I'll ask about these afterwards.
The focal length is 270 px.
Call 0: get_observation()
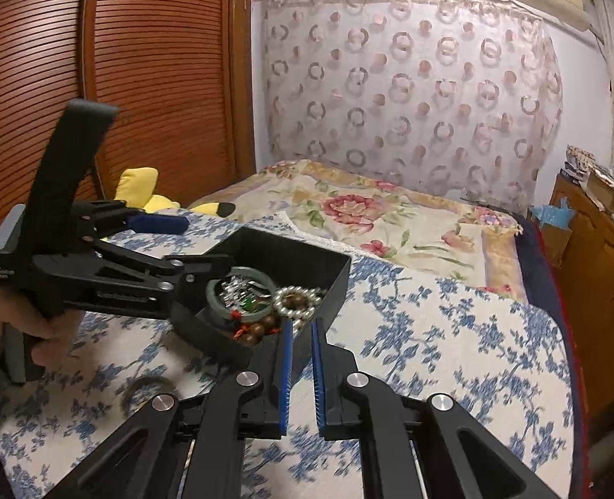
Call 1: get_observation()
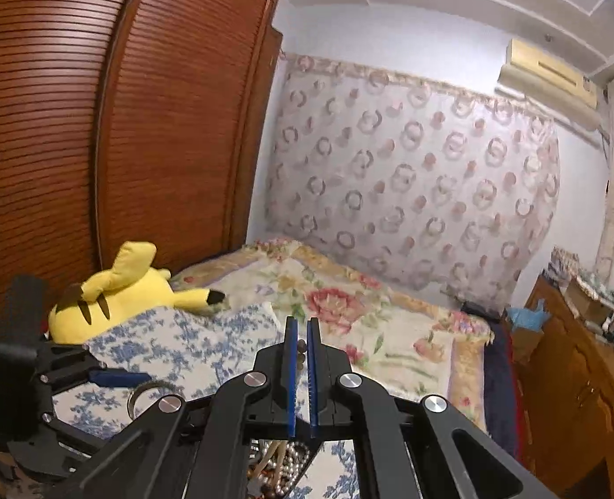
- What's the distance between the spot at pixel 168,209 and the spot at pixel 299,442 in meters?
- 0.982 metres
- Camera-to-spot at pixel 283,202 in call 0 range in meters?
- 1.109 metres
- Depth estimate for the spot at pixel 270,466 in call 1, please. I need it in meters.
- 0.242 metres
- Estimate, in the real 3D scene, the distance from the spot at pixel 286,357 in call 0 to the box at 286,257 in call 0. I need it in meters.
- 0.193 metres
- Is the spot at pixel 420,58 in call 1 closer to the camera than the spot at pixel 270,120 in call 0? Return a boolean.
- true
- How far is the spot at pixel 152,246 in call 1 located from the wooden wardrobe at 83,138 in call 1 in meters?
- 0.439 metres
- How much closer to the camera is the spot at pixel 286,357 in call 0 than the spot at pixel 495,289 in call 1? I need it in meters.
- 1.595 metres
